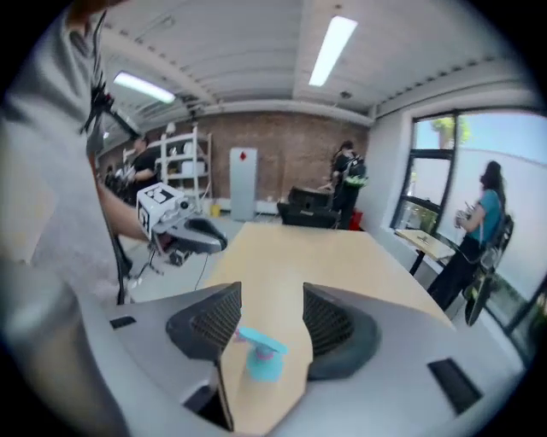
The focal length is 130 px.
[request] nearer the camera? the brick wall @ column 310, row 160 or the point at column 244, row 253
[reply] Closer: the point at column 244, row 253
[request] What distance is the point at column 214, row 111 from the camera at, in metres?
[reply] Estimated at 2.278 m.
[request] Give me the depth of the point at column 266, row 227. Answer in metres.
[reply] 0.963 m, roughly.
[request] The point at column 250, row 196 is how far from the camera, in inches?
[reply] The depth is 105.2 in.
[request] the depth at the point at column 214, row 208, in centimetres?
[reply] Roughly 293.7 cm from the viewpoint.
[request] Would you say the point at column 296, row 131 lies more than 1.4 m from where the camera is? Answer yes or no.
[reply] Yes
